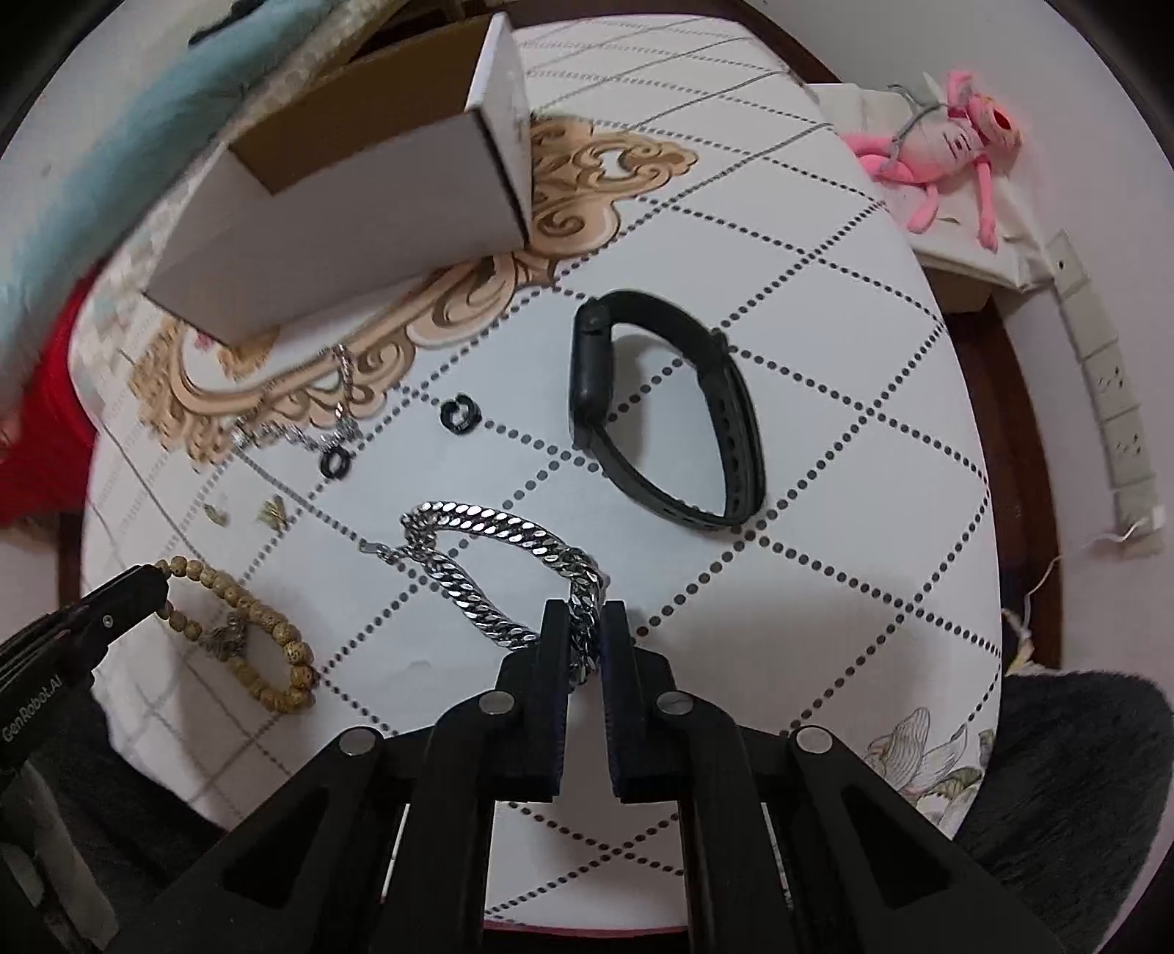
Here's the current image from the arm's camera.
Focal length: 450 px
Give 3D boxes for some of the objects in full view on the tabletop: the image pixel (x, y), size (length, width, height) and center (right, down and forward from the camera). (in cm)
1. black fitness band: [728, 401], [6.7, 5.2, 3.1], [2.3, -2.1, 12.6] cm

